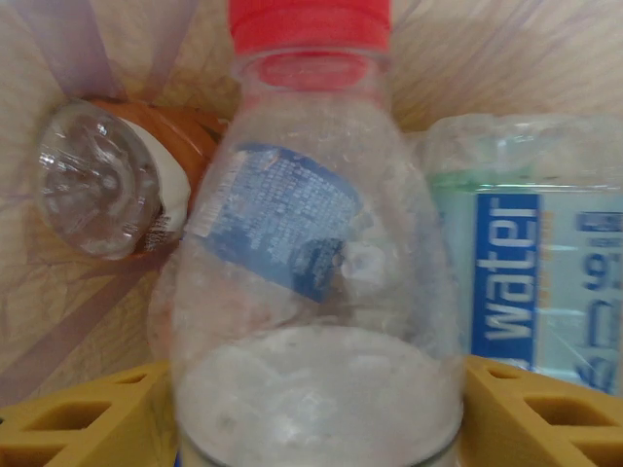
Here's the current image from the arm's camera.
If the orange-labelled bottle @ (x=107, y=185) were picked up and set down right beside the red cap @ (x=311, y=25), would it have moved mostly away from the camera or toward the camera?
toward the camera
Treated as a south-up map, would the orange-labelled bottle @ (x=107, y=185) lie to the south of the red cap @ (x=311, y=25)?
no
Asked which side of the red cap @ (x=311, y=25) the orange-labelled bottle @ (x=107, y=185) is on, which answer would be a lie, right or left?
right
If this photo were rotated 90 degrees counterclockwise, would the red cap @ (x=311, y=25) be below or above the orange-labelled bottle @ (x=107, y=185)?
above
